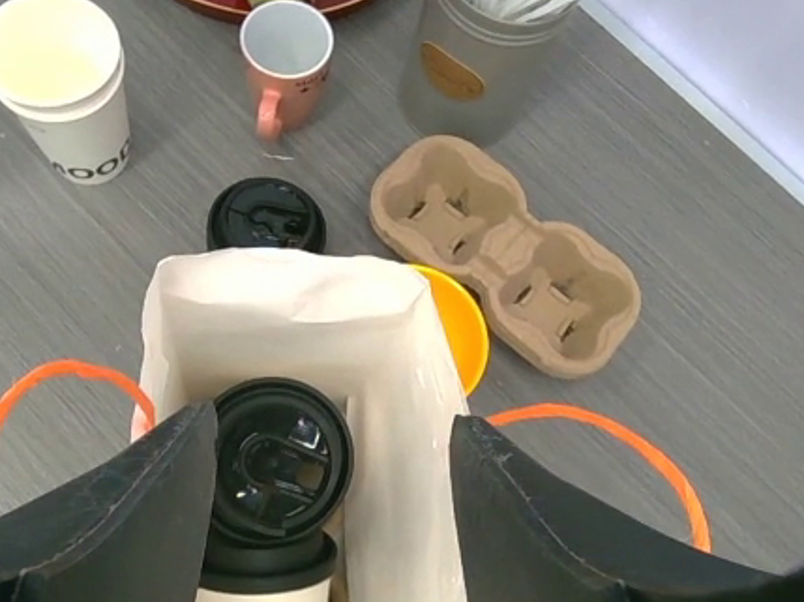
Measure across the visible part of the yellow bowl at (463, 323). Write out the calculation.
Real size ≈ 8.0 cm
Edge pixels: (439, 270), (483, 374)
Size in the image = √((483 − 439)² + (374 − 270)²) = 113 px
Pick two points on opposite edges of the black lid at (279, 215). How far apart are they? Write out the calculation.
Real size ≈ 8.3 cm
Edge pixels: (211, 214), (323, 216)
Size in the image = √((323 − 211)² + (216 − 214)²) = 112 px
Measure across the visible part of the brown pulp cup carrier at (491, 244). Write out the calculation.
Real size ≈ 21.3 cm
Edge pixels: (391, 164), (617, 344)
Size in the image = √((617 − 391)² + (344 − 164)²) = 289 px
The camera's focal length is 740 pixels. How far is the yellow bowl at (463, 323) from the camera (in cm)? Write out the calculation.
Distance from the camera = focal length × real size ÷ size in the image = 740 × 8.0 ÷ 113 = 52.4 cm
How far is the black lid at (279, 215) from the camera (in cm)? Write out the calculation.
Distance from the camera = focal length × real size ÷ size in the image = 740 × 8.3 ÷ 112 = 54.8 cm
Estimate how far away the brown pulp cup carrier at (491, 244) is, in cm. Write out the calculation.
Distance from the camera = focal length × real size ÷ size in the image = 740 × 21.3 ÷ 289 = 54.5 cm
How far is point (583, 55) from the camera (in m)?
0.67
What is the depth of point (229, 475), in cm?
37.4
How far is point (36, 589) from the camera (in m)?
0.06
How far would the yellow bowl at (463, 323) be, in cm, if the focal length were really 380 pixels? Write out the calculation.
Distance from the camera = focal length × real size ÷ size in the image = 380 × 8.0 ÷ 113 = 26.9 cm
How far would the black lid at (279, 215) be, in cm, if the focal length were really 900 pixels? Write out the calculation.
Distance from the camera = focal length × real size ÷ size in the image = 900 × 8.3 ÷ 112 = 66.7 cm
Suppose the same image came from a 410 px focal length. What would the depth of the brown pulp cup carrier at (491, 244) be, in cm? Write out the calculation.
Distance from the camera = focal length × real size ÷ size in the image = 410 × 21.3 ÷ 289 = 30.2 cm
